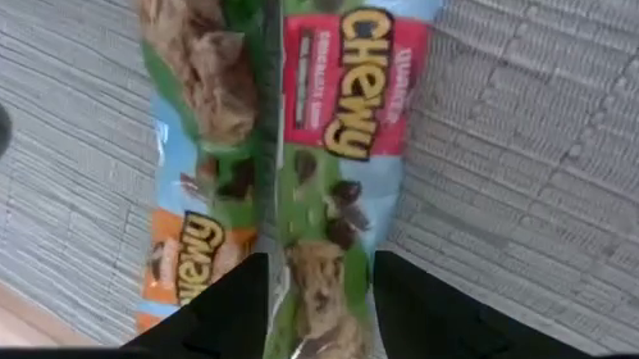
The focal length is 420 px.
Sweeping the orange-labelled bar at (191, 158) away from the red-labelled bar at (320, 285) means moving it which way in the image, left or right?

left

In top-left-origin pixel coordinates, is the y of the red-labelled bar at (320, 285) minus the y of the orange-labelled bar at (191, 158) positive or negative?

positive

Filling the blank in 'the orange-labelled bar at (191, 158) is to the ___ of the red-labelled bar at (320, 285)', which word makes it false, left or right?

right

